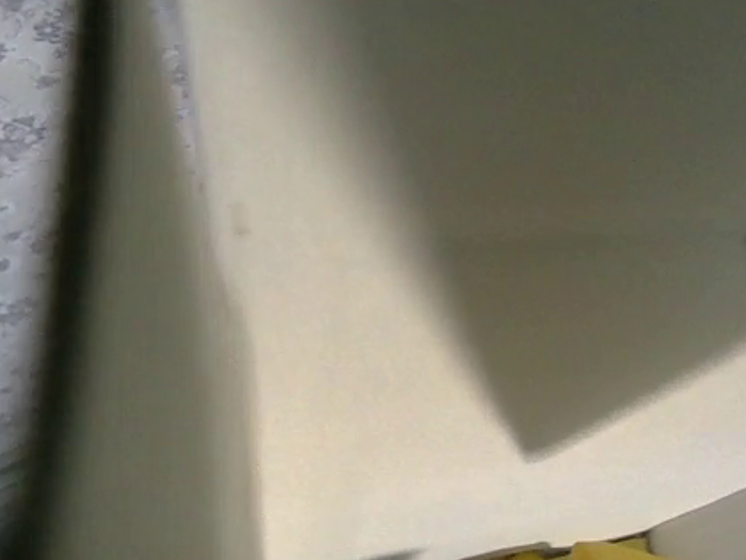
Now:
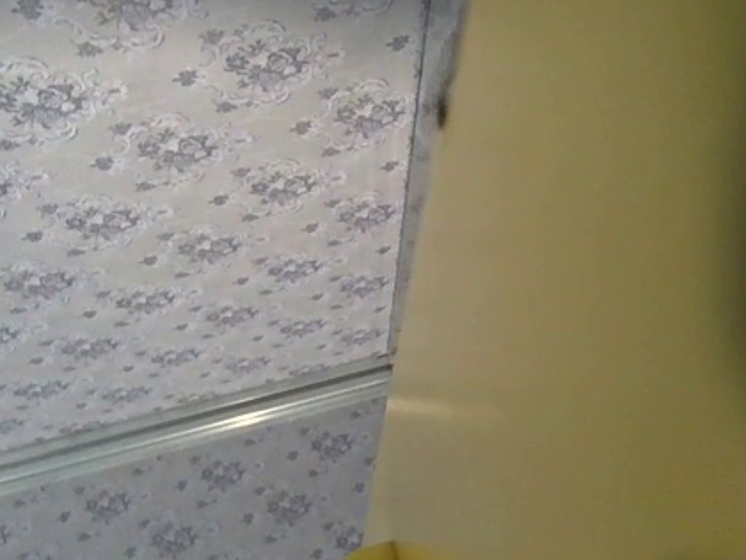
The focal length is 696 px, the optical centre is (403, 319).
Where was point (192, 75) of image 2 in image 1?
[0, 49]
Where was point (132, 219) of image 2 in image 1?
out of view
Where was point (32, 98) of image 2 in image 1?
out of view
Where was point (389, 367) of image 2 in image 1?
hidden
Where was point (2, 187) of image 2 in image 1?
out of view
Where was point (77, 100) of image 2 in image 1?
out of view
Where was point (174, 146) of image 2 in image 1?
out of view
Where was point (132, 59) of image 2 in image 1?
out of view
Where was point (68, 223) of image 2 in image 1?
out of view
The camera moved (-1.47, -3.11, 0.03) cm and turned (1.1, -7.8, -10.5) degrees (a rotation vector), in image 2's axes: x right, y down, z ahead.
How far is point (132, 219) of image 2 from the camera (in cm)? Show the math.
In image 1: out of view, so can't triangulate
Depth ≈ 49.6 cm
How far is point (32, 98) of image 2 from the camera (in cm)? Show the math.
In image 1: out of view, so can't triangulate
Depth ≈ 38.5 cm
